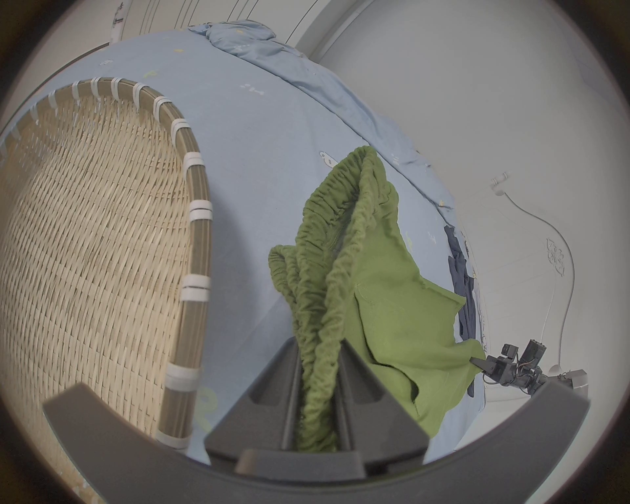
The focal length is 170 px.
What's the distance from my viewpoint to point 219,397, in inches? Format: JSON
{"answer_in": 3.5}
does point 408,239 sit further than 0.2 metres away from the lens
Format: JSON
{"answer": true}
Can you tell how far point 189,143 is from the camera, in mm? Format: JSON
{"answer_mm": 70}
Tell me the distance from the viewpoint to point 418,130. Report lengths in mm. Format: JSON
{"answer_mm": 1083}
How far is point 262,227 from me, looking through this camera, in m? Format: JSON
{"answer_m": 0.160}
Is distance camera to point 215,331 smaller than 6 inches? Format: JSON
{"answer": true}
